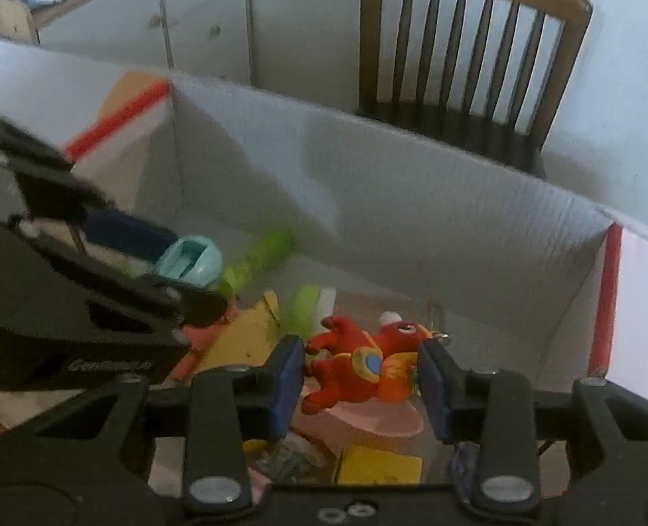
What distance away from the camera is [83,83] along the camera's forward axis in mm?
486

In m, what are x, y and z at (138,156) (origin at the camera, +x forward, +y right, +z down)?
(0.289, -0.117, -0.065)

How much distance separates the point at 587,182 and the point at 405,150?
0.99 meters

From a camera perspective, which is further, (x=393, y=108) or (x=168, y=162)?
(x=393, y=108)

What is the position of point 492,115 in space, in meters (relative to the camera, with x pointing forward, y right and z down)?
(1.013, 0.369, -0.324)

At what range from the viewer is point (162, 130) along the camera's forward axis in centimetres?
30.1

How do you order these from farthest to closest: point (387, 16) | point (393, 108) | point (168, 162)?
1. point (393, 108)
2. point (387, 16)
3. point (168, 162)

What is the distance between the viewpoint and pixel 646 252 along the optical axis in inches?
13.04

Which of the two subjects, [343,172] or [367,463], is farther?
[343,172]

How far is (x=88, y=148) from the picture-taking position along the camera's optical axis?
24.7cm

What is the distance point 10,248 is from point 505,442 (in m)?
0.12

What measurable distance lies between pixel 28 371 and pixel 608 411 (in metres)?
0.12

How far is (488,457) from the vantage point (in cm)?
6.6

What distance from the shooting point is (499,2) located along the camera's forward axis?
0.84 metres

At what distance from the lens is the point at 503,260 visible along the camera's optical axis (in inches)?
10.34

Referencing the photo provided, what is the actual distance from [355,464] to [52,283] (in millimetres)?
119

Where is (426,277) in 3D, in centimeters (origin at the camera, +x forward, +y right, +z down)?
(29.9, 6.3, 0.9)

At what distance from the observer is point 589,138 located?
3.166 feet

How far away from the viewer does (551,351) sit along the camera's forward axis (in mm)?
258

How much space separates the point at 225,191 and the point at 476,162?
0.17 meters

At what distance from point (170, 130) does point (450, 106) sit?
0.88m

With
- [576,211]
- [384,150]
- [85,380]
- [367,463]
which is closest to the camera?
[85,380]
